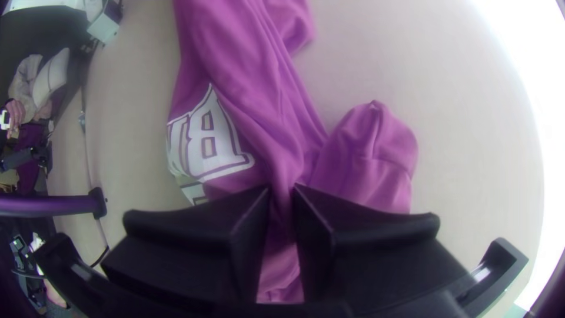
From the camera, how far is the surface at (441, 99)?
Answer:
In this image, the depth of the surface at (441, 99) is roughly 16.6 cm.
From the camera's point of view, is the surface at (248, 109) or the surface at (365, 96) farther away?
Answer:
Between the surface at (365, 96) and the surface at (248, 109), the one lying at greater depth is the surface at (365, 96).
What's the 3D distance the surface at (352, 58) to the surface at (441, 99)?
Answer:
Measured in 3D, the distance from the surface at (352, 58) to the surface at (441, 99) is 10.9 cm.
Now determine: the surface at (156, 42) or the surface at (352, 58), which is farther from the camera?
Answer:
From the camera's viewpoint, the farther of the surface at (156, 42) and the surface at (352, 58) is the surface at (156, 42).
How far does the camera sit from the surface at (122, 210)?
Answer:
The distance from the camera to the surface at (122, 210) comes out to 19.6 cm.
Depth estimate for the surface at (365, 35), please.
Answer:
The camera sees the surface at (365, 35) at a depth of 18.7 cm.
